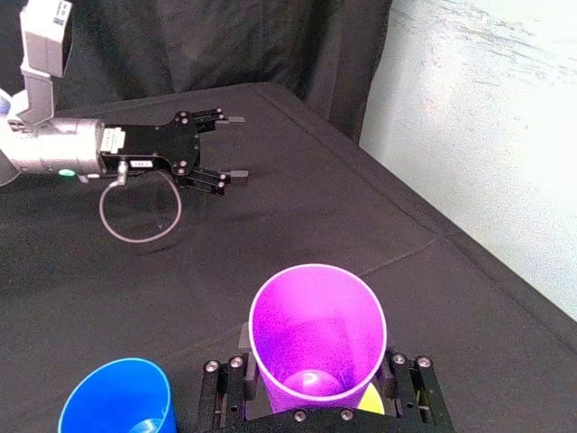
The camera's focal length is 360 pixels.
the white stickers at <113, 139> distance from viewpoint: 36.2 centimetres
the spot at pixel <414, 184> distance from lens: 92.2 centimetres
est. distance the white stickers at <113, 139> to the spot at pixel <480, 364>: 42.5 centimetres
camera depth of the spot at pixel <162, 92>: 75.7 centimetres
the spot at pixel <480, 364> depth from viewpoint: 33.4 centimetres
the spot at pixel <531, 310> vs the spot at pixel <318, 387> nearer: the spot at pixel <318, 387>
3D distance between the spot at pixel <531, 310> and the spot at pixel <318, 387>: 30.5 centimetres
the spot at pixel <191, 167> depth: 36.3 centimetres
